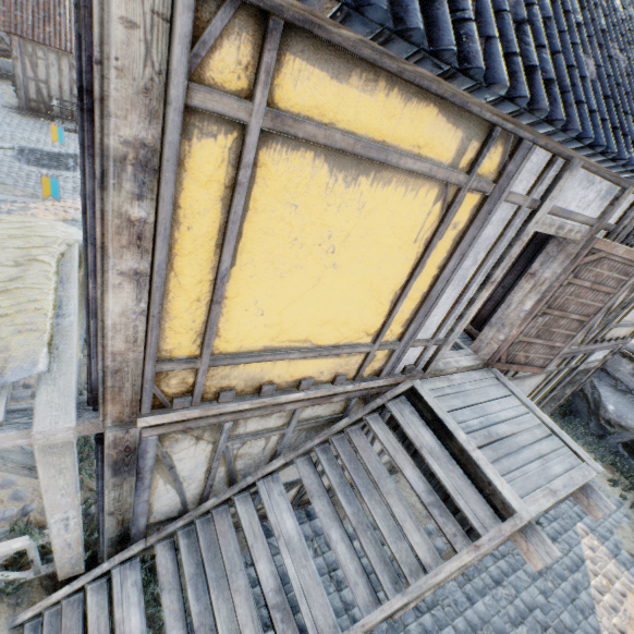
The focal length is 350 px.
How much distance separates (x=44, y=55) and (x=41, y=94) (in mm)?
1601

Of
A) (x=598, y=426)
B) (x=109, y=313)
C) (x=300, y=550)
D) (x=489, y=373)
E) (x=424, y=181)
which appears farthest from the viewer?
(x=598, y=426)

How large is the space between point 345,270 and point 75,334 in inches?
102

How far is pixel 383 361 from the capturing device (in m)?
4.02

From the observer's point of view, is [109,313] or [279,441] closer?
[109,313]

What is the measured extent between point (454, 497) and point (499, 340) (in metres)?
2.54

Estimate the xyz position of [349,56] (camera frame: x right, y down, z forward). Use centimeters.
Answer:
(17, -136, 183)

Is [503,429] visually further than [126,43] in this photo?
Yes

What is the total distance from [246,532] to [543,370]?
5039 millimetres

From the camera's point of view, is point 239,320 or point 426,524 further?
point 426,524

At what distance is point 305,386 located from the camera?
11.6 ft

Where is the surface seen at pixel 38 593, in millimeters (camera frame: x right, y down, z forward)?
(-3194, 3169, 3998)

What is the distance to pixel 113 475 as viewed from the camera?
3069 mm

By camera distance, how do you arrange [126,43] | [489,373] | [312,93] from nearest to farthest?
[126,43] → [312,93] → [489,373]

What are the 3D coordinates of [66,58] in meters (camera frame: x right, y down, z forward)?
(-11.30, -11.71, 15.87)

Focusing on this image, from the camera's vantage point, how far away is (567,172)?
318 centimetres

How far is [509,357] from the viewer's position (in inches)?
206

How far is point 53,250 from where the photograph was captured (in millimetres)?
4024

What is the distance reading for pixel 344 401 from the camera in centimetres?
415

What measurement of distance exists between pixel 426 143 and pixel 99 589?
540 cm

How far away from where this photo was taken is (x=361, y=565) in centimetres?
338

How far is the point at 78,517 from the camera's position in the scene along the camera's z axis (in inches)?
139

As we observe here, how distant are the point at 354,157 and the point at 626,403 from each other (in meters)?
12.0
